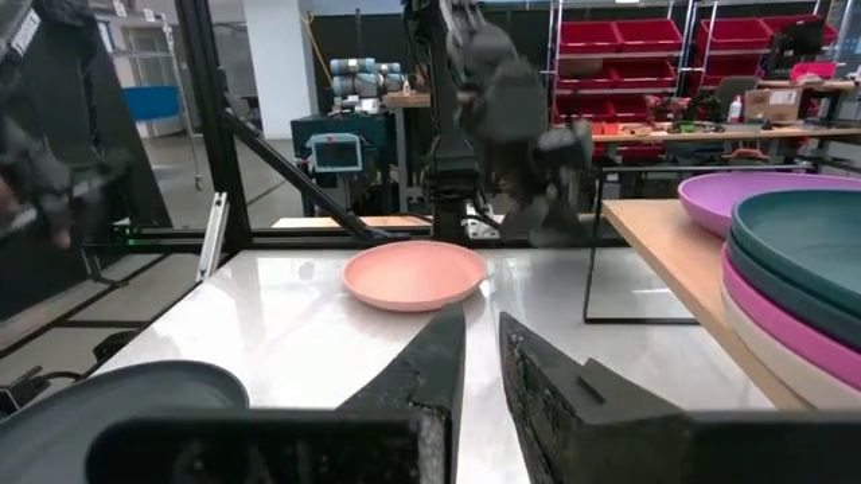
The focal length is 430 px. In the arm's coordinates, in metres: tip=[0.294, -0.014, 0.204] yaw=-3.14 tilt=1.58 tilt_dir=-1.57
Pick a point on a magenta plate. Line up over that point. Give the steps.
Magenta plate: pixel (791, 326)
Going straight down, the gripper lands: below the image
Offset right in the image ≈ 0.123 m
Offset up in the image ≈ 0.043 m
Image right, in the arm's axes = (cos(yaw), sin(yaw)) = (cos(-3.14), sin(-3.14)) = (-1.000, -0.002)
Image up, in the arm's axes = (-sin(yaw), cos(yaw)) = (0.002, -1.000)
Move = offset right × image right + offset up × image up = 0.123 × (-1.000, -0.002) + 0.043 × (0.002, -1.000) = (-0.123, -0.043) m
Goal = tip + move = (0.294, -0.014) + (-0.123, -0.043) = (0.171, -0.057) m
Length of the move = √((-0.123)² + (-0.043)²) = 0.130 m
Lined up before the move (within 0.02 m)? 0.130 ≥ 0.02, so no
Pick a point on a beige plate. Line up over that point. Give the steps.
Beige plate: pixel (780, 363)
Going straight down, the gripper lands: below the image
Offset right in the image ≈ 0.125 m
Offset up in the image ≈ 0.046 m
Image right, in the arm's axes = (cos(yaw), sin(yaw)) = (cos(-3.14), sin(-3.14)) = (-1.000, -0.002)
Image up, in the arm's axes = (-sin(yaw), cos(yaw)) = (0.002, -1.000)
Move = offset right × image right + offset up × image up = 0.125 × (-1.000, -0.002) + 0.046 × (0.002, -1.000) = (-0.125, -0.046) m
Goal = tip + move = (0.294, -0.014) + (-0.125, -0.046) = (0.169, -0.060) m
Length of the move = √((-0.125)² + (-0.046)²) = 0.133 m
Lined up before the move (within 0.02 m)? 0.133 ≥ 0.02, so no
